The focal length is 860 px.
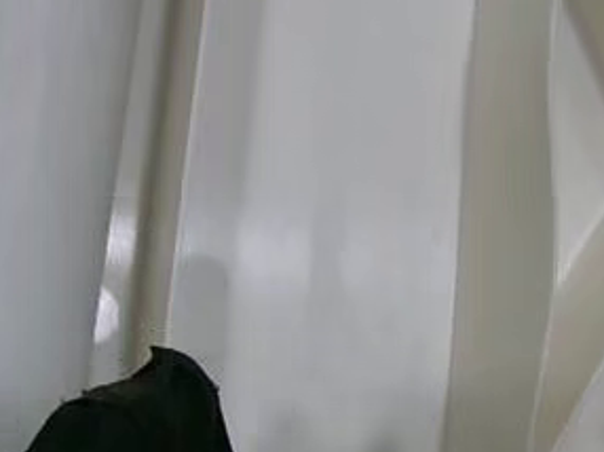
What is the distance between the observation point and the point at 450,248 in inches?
7.64

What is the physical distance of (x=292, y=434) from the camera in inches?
6.97

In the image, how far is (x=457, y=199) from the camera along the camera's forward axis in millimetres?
196

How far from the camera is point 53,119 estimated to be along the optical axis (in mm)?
148

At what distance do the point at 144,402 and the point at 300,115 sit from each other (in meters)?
0.11

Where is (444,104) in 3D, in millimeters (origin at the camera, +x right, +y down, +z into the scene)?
(34, -28, 199)

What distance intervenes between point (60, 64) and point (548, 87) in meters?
0.10

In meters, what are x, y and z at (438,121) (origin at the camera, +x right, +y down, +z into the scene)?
(0.032, -0.024, 0.198)

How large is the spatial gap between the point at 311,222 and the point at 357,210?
0.01 metres

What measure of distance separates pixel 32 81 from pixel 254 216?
2.01 inches

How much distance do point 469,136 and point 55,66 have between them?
0.303 ft

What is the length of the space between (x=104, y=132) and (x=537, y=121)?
3.41 inches

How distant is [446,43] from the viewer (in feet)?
0.66

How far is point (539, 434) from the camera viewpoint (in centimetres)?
16.9

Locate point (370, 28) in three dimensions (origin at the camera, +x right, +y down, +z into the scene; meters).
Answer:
(0.016, -0.044, 0.195)

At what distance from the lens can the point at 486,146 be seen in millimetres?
192

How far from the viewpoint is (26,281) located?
144mm

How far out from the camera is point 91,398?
0.278 feet
